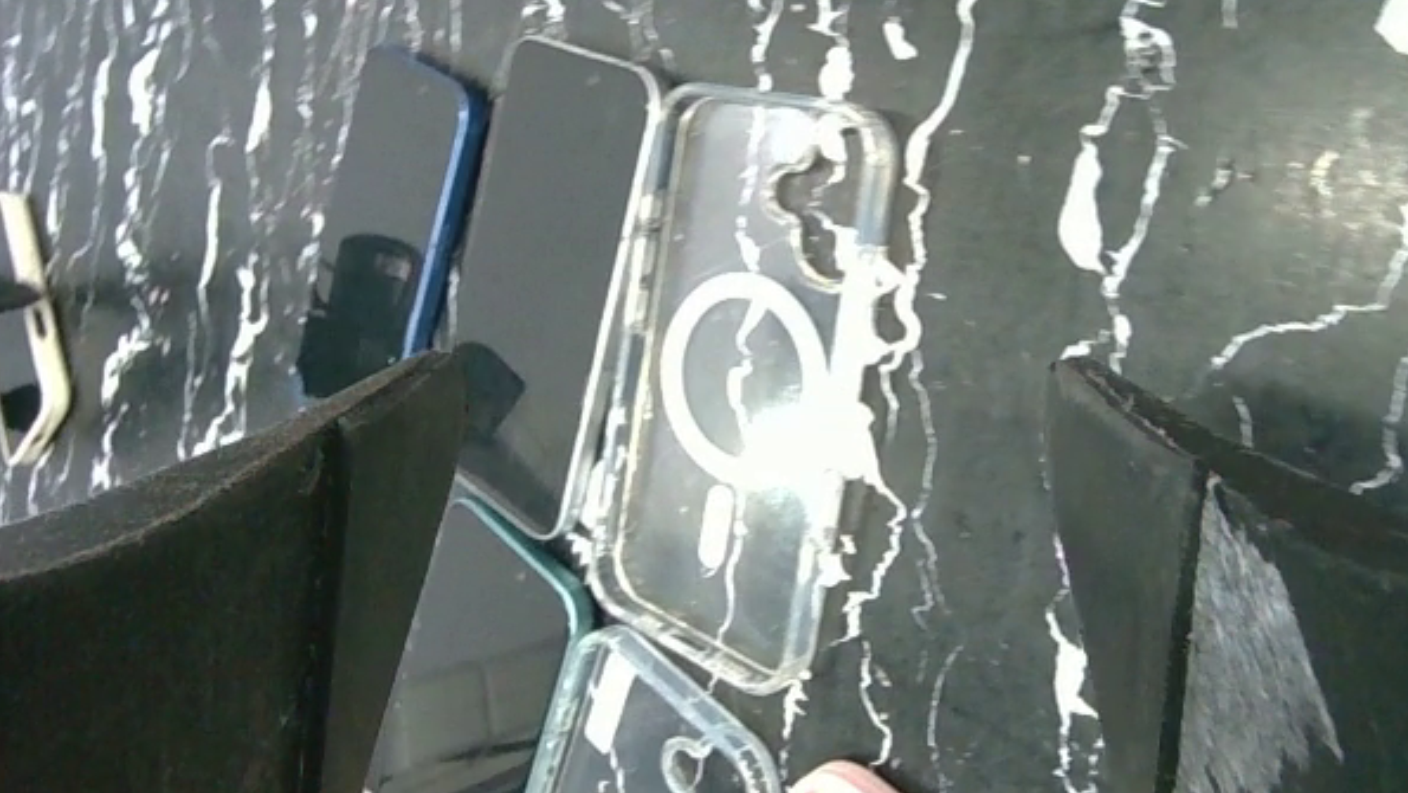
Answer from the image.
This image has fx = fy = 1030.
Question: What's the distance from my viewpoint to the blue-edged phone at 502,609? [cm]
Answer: Close to 32.6 cm.

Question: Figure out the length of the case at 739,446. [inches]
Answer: Roughly 6.1 in.

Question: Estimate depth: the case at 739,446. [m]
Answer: Close to 0.276 m.

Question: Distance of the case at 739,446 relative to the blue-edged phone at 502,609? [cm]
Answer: Around 11.1 cm.

